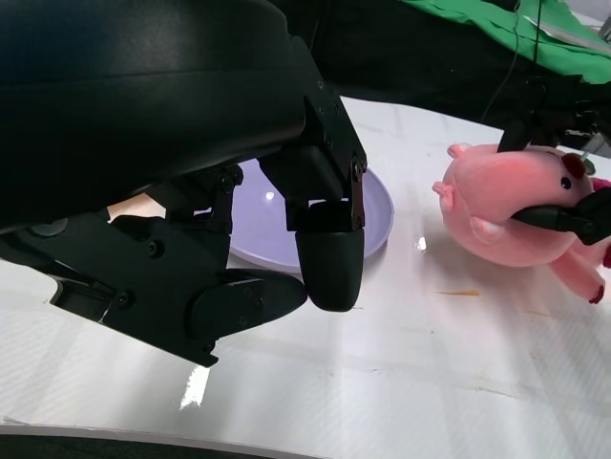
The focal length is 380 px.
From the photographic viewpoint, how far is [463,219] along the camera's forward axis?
320mm

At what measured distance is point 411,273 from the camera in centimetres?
34.5

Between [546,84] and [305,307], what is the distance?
0.813 ft

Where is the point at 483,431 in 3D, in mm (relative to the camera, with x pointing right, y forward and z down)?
(117, 255, 137)

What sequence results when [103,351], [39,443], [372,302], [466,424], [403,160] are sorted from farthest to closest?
[403,160]
[372,302]
[466,424]
[103,351]
[39,443]

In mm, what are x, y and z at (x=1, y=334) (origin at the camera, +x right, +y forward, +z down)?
(-186, 225, 63)

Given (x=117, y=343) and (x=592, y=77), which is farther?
(x=592, y=77)

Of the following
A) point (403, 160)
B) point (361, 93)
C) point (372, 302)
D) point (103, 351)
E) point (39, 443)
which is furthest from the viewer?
point (361, 93)

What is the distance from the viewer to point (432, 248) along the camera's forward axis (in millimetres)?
377

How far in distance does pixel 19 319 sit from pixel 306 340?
184mm

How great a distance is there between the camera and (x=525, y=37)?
0.73 m

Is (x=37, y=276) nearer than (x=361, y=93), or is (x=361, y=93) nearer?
(x=37, y=276)

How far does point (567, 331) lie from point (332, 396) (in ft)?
0.78

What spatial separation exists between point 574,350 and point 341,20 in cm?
78.7

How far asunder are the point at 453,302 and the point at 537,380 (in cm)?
8.4

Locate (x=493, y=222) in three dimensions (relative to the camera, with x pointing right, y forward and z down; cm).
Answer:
(14.7, 30.3, -0.6)

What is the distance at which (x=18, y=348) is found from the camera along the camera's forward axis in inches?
8.74

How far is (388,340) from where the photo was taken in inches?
11.35

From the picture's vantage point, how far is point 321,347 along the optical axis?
271 millimetres

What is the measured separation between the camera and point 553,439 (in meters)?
0.26

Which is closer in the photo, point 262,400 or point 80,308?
point 80,308

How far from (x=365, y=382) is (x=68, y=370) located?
0.19 metres

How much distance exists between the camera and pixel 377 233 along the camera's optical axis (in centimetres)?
35.1
